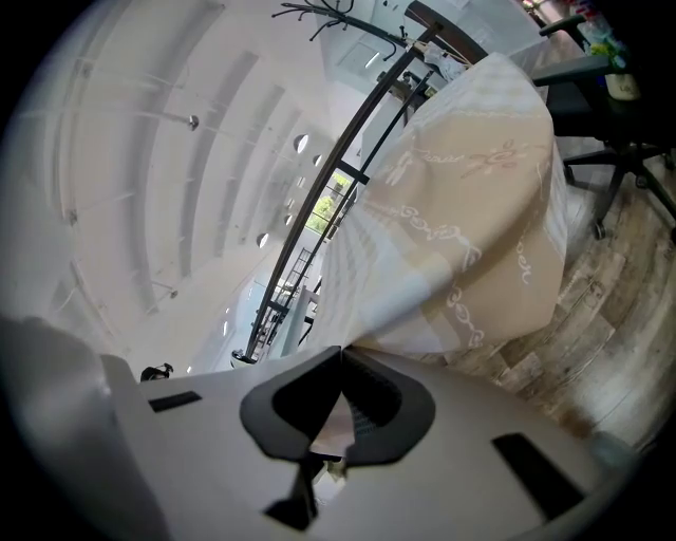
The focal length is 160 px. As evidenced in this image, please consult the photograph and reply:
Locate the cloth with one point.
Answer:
(364,317)

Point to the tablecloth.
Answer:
[465, 212]

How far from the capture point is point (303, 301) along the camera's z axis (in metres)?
1.071
